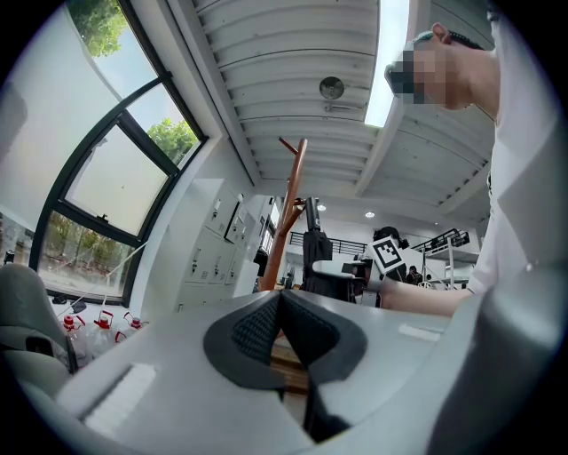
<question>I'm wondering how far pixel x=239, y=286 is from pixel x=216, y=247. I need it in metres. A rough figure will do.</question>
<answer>Best guess: 0.9m.</answer>
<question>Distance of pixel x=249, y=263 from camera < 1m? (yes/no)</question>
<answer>No.</answer>
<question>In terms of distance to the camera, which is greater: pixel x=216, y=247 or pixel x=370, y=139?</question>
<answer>Pixel x=370, y=139 is the farther one.</answer>
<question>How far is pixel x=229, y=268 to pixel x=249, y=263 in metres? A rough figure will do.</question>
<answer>roughly 0.6m</answer>
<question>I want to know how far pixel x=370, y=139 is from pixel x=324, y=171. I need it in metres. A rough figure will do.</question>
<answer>Looks like 0.9m.</answer>
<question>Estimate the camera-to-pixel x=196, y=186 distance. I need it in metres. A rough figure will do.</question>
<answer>It's roughly 1.1m from the lens.</answer>
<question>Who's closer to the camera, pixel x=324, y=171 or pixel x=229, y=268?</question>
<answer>Pixel x=229, y=268 is nearer the lens.</answer>
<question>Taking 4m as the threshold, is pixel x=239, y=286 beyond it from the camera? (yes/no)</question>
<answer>No.</answer>
